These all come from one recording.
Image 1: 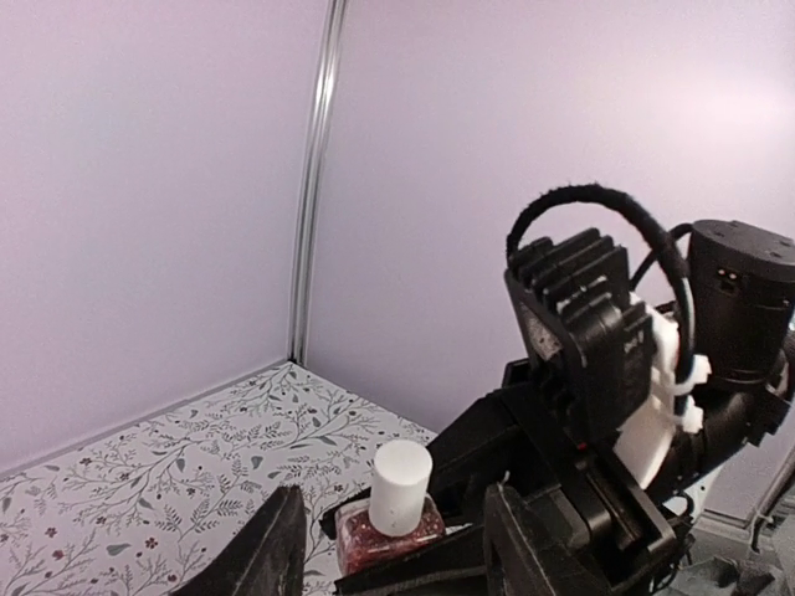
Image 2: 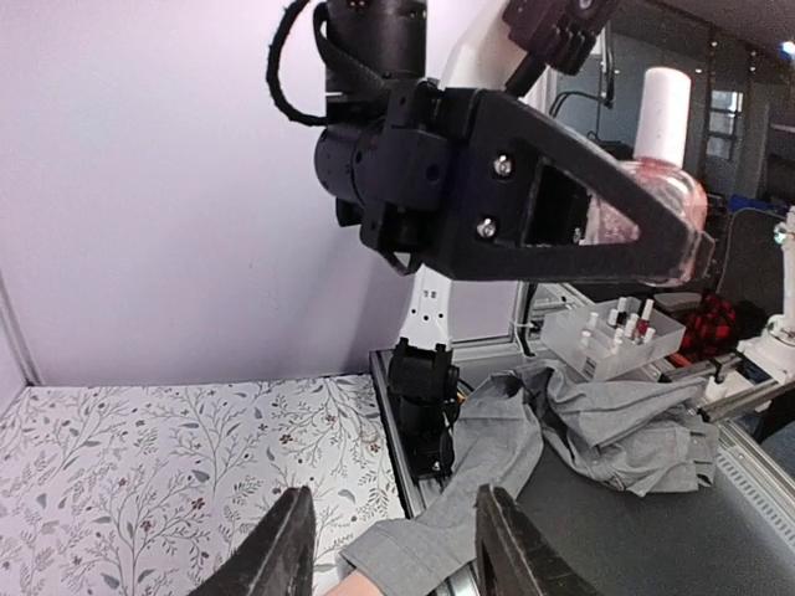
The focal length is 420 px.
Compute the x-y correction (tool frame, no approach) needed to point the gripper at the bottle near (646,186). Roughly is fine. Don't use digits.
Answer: three inches to the right, three inches up
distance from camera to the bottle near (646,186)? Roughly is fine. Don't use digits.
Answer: four inches
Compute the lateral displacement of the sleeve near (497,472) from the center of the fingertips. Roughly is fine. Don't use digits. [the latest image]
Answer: five inches to the right
